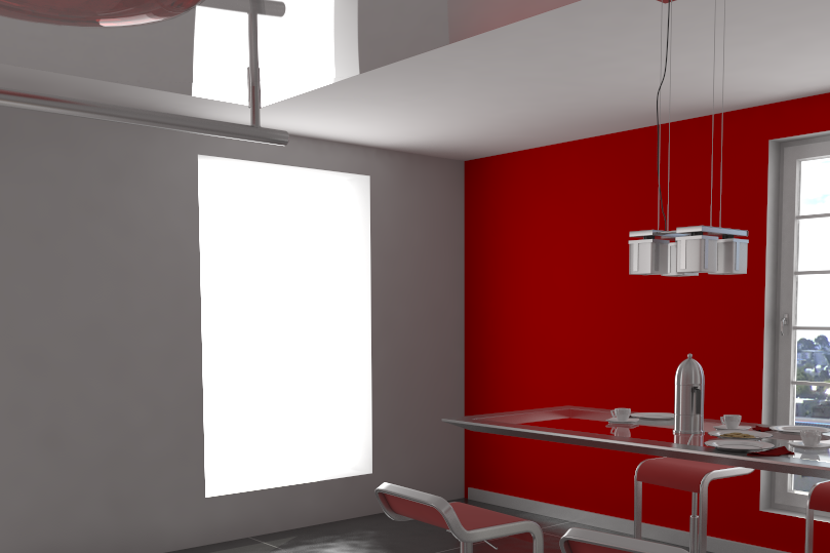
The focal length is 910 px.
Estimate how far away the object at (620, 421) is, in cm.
361.4
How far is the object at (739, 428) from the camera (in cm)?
336.8
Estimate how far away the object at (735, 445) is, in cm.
290.4
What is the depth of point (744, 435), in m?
3.145
